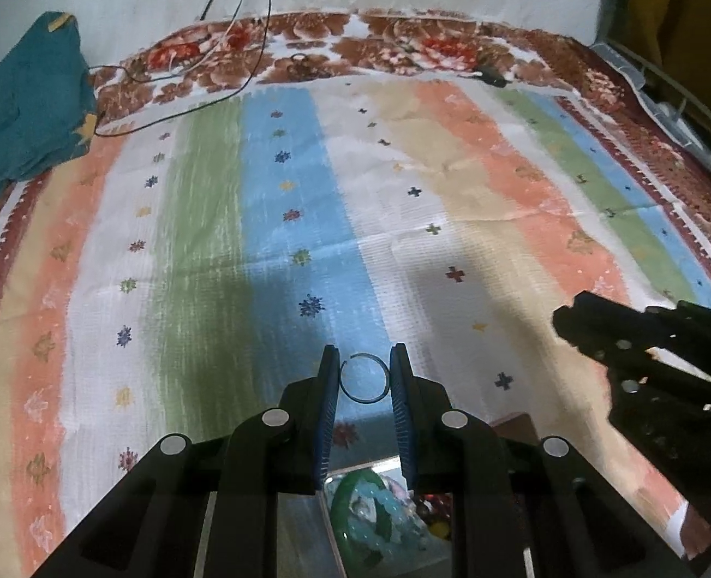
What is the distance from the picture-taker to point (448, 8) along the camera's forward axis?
0.68 meters

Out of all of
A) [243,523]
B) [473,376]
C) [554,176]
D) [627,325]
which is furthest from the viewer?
[554,176]

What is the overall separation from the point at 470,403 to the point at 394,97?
0.51 metres

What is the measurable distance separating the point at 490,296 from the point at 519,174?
22.6cm

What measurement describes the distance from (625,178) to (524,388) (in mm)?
524

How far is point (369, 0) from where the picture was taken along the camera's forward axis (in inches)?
25.31

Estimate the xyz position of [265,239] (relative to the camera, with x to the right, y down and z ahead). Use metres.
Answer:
(-0.093, -0.051, 0.336)

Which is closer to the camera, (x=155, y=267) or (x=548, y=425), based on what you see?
(x=548, y=425)

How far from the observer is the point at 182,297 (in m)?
0.29

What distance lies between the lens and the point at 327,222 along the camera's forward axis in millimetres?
349

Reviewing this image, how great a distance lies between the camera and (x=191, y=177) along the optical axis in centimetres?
38.5

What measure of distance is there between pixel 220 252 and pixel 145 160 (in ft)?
0.81

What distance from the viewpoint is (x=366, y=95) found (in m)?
0.52

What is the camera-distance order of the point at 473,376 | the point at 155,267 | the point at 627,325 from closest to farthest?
1. the point at 627,325
2. the point at 473,376
3. the point at 155,267

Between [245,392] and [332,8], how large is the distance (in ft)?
2.94

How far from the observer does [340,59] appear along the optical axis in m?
0.59

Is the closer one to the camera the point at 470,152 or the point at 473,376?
the point at 473,376

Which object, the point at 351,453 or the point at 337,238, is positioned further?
the point at 337,238

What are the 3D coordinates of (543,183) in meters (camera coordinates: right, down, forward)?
(0.272, -0.151, 0.413)

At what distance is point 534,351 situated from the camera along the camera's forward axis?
0.903 ft

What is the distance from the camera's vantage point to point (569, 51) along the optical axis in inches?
27.00

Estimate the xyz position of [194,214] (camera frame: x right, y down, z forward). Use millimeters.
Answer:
(-187, -84, 351)

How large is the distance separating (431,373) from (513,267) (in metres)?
0.15
